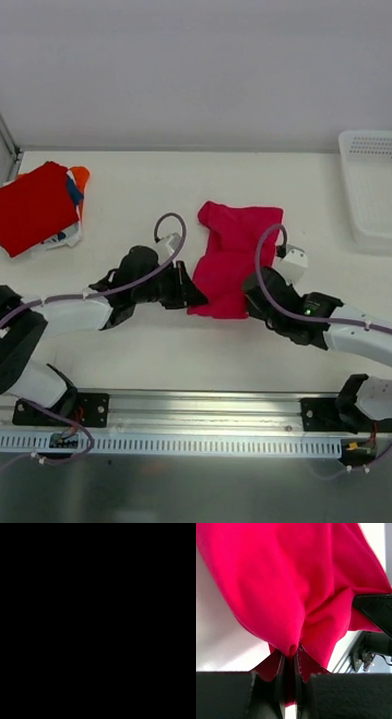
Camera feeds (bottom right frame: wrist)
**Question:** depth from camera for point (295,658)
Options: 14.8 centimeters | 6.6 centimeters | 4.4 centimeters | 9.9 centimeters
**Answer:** 9.9 centimeters

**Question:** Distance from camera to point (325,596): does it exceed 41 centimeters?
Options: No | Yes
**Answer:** No

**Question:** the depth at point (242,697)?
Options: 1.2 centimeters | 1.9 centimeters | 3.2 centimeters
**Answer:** 3.2 centimeters

